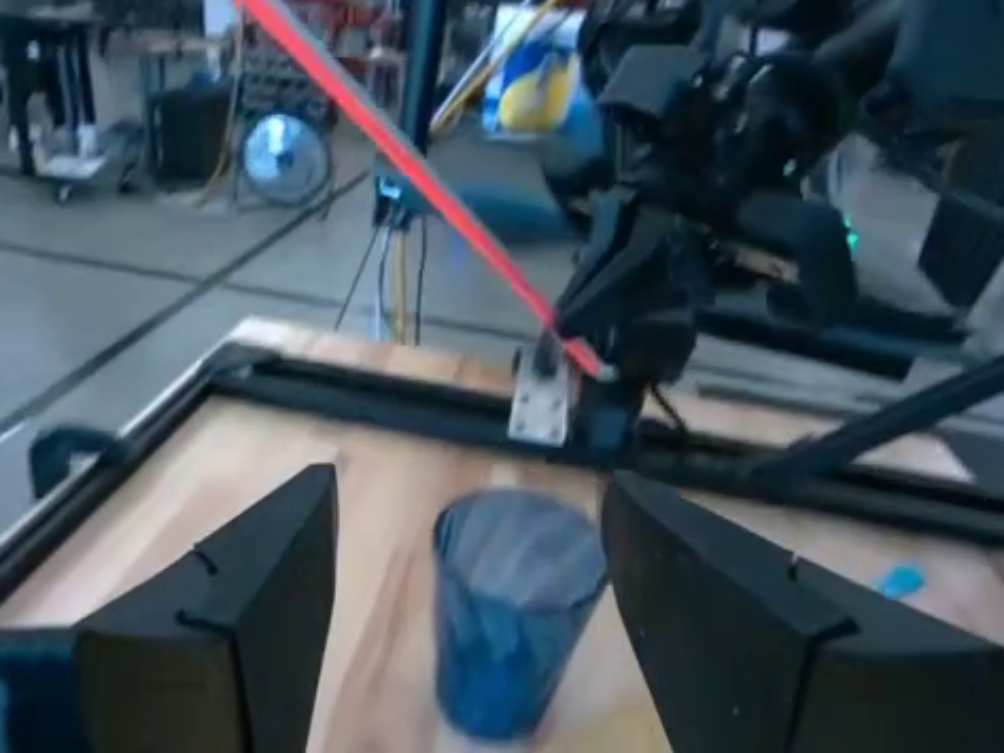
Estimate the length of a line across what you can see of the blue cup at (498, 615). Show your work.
True span ≈ 7.5 cm
Edges: (437, 617), (592, 614)
Span in pixels = √((592 - 437)² + (617 - 614)²) = 155 px
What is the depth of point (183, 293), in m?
3.093
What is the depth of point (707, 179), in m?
0.325
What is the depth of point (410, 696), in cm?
38.8
